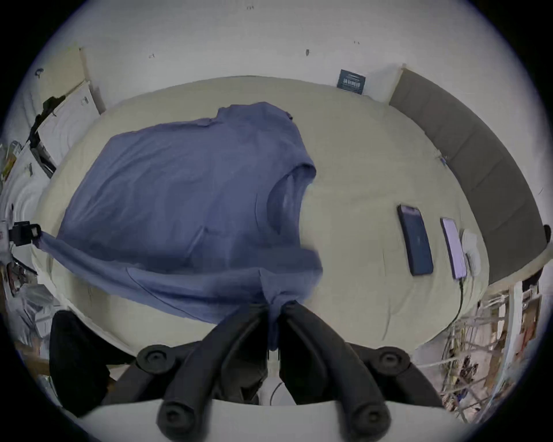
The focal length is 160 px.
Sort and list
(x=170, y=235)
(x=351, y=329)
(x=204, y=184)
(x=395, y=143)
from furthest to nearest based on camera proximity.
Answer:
(x=395, y=143) → (x=204, y=184) → (x=170, y=235) → (x=351, y=329)

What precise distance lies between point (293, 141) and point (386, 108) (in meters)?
0.774

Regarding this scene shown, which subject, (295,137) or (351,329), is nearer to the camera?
(351,329)

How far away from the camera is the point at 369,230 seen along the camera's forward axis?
0.256 m

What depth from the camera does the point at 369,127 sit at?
42.9 cm

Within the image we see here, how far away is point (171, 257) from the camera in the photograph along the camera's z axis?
0.734 ft

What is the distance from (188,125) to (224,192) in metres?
0.253

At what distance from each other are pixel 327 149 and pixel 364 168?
95 millimetres

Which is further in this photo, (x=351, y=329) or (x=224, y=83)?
(x=224, y=83)

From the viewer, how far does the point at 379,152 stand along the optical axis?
36.3cm

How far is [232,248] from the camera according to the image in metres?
0.222

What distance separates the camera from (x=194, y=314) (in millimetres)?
178

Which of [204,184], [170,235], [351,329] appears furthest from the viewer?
[204,184]

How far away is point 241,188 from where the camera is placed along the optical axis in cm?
26.2

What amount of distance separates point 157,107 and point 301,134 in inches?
24.11

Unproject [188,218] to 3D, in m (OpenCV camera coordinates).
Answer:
(-0.145, -0.005, 0.243)

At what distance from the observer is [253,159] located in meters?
0.291

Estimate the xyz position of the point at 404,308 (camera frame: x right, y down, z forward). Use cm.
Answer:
(21.7, 14.8, 19.6)

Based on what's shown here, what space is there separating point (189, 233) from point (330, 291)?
226mm

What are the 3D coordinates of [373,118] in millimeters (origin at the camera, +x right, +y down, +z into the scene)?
(379, -401, 482)

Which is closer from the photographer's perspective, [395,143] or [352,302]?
[352,302]

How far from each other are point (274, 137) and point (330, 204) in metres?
0.183

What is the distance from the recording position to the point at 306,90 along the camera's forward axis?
57.6 cm
